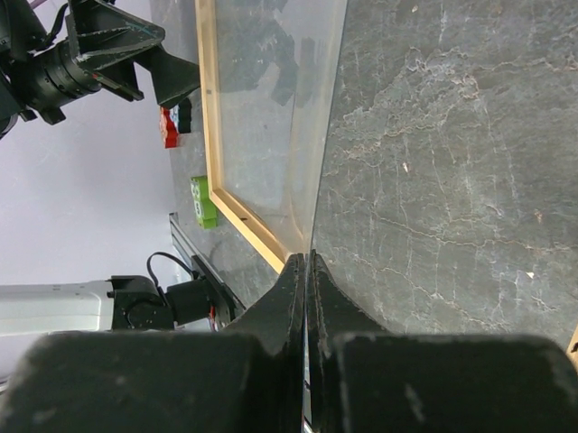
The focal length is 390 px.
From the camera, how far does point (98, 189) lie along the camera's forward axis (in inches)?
31.65

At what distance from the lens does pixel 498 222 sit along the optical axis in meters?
0.158

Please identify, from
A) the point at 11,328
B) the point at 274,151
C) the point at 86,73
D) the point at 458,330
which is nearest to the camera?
the point at 458,330

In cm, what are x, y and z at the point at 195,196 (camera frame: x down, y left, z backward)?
(-2.8, 12.9, -55.4)

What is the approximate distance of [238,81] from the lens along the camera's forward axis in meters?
0.382

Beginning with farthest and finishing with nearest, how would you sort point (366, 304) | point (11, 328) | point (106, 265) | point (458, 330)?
1. point (106, 265)
2. point (11, 328)
3. point (366, 304)
4. point (458, 330)

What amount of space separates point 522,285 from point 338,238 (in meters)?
0.135

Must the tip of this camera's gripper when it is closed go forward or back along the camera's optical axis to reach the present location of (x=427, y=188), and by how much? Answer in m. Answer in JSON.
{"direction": "forward", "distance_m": 0.041}

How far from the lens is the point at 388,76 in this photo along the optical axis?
0.658 feet

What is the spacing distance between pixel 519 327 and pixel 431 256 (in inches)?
2.05

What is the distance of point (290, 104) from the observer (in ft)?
0.981

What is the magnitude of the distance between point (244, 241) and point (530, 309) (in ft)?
1.110

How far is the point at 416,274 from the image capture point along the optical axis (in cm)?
20.8

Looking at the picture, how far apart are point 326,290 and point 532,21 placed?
0.395 ft

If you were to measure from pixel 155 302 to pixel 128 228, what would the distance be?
1.151 ft

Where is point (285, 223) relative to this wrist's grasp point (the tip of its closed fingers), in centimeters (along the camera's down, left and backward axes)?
(-1.1, 0.9, -19.2)

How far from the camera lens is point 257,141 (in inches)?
14.51

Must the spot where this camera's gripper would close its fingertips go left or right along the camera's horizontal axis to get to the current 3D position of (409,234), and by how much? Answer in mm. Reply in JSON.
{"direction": "right", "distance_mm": 58}

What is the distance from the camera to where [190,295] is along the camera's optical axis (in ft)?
1.928

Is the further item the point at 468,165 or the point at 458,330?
the point at 458,330

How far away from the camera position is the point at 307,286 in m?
0.108

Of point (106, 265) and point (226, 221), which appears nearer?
point (226, 221)

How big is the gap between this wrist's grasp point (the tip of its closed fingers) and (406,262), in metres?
0.087

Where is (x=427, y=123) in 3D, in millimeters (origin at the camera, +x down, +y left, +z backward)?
(-45, -67, -183)

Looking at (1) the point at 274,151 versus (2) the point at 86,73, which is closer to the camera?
(1) the point at 274,151

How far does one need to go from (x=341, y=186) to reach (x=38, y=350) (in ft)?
0.762

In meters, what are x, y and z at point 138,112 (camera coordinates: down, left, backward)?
(-0.208, 0.298, -0.795)
